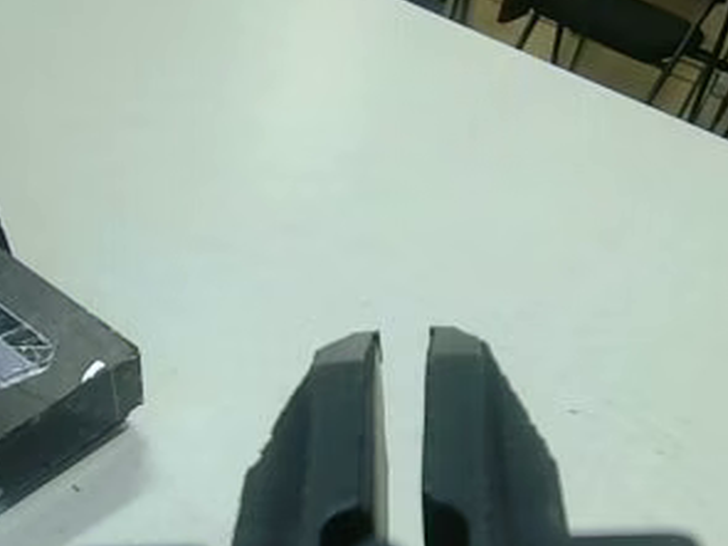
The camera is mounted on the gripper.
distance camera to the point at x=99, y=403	8.6 inches
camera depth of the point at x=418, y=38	23.3 inches
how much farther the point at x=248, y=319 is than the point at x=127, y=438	2.2 inches
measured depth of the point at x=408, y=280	12.8 inches
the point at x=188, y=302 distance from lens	11.2 inches
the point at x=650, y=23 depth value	86.4 inches
